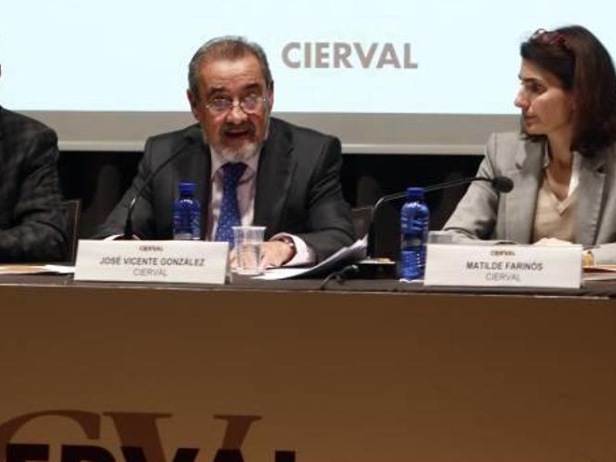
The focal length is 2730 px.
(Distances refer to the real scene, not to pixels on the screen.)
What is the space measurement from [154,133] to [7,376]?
5106mm

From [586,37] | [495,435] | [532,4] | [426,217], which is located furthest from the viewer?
[532,4]

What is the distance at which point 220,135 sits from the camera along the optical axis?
23.3 ft

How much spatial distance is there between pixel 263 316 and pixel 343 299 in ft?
0.47

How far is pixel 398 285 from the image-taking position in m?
4.78

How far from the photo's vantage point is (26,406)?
4698 millimetres

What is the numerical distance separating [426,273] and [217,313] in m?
0.37

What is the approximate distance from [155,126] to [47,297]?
5113mm

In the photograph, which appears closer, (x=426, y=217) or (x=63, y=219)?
(x=426, y=217)

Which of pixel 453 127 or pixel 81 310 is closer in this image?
pixel 81 310

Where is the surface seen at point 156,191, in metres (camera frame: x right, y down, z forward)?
(-0.41, -0.11, 7.41)

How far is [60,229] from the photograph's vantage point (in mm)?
7352

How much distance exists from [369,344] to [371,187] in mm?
5574

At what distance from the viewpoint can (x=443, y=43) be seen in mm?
9460

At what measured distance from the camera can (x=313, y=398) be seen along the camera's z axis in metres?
4.60

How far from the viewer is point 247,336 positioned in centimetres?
463

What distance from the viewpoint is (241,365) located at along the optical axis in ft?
15.2

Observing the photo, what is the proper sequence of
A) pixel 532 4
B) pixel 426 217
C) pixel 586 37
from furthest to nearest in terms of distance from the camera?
1. pixel 532 4
2. pixel 586 37
3. pixel 426 217

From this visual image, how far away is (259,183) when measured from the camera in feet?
23.9

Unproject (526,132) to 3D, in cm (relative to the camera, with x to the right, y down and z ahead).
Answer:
(59, -27, 738)

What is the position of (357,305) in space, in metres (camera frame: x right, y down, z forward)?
(0.08, 0.13, 4.57)

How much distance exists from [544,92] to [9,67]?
3070 millimetres
